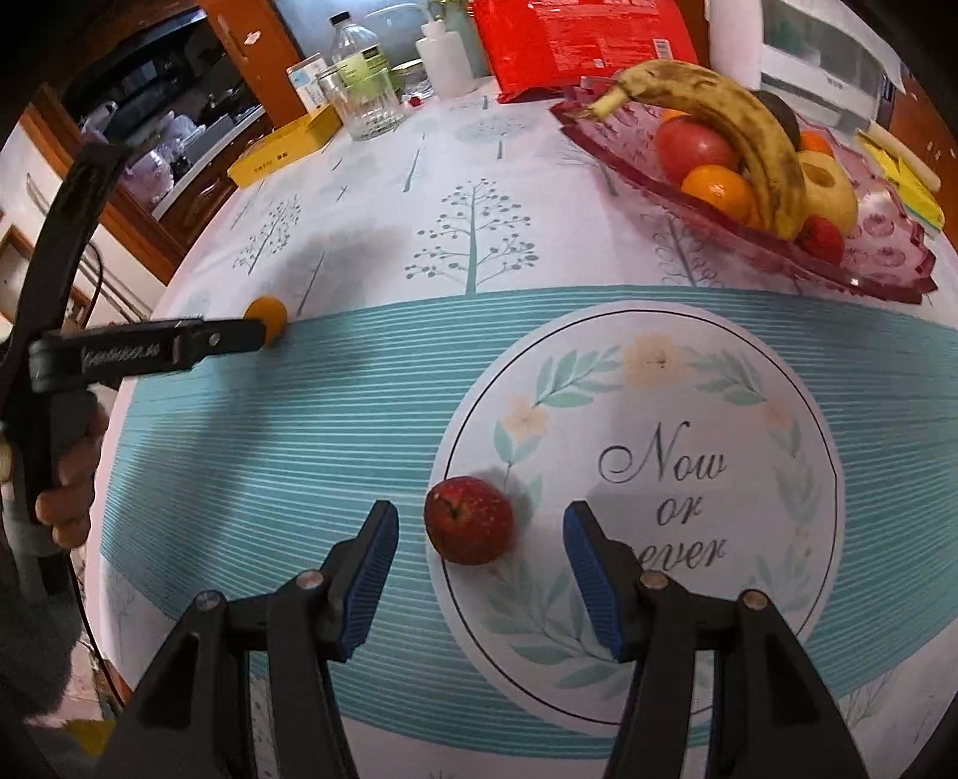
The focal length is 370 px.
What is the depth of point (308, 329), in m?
0.223
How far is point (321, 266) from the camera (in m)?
0.250
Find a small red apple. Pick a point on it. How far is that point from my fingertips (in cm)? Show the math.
Where the fingertips would meet: pixel (483, 513), depth ≈ 12.9 cm
Small red apple: pixel (469, 520), depth ≈ 12.4 cm
Ahead = object depth - fingertip depth = 12.4 - 12.9 = -0.5 cm
Right of the fingertips ≈ -0.5 cm
Down from the fingertips ≈ 0.1 cm
Total distance = √(ahead² + right² + down²) = √((-0.5)² + (-0.5)² + 0.1²) = 0.7 cm
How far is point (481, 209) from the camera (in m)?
0.232
